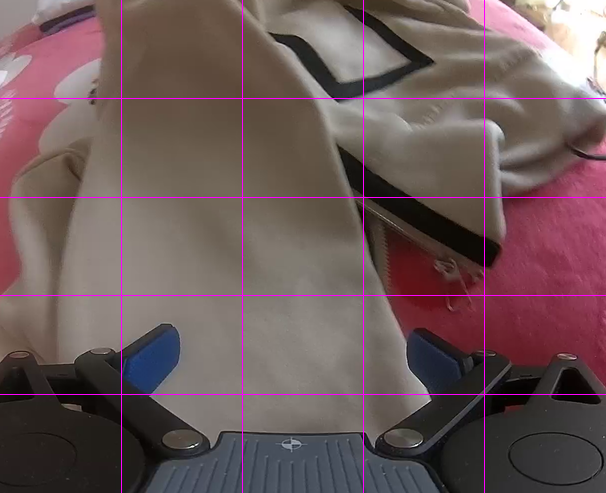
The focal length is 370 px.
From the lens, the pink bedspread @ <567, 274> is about 0.179 meters away.
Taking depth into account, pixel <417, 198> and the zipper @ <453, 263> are 0.040 meters apart.
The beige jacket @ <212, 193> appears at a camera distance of 0.197 meters.
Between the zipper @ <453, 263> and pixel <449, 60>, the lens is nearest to the zipper @ <453, 263>.
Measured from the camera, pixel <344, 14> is 0.301 meters away.
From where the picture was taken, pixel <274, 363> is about 0.162 meters away.
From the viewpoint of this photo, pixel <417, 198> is 0.196 meters away.
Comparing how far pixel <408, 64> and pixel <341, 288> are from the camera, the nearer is pixel <341, 288>.
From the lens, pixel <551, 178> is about 0.215 meters away.
